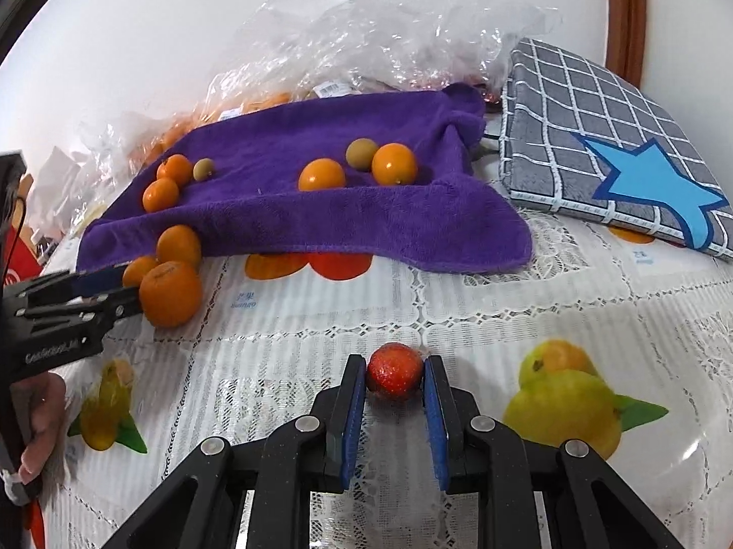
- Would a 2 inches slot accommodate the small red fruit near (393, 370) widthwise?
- yes
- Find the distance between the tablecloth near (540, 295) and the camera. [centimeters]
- Maybe 14.6 centimeters.
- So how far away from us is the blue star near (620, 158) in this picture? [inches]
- About 7.9 inches from the camera.
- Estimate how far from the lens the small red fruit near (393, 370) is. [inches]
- 4.3 inches.
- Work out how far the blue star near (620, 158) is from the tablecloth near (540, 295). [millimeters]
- Approximately 177 millimeters.
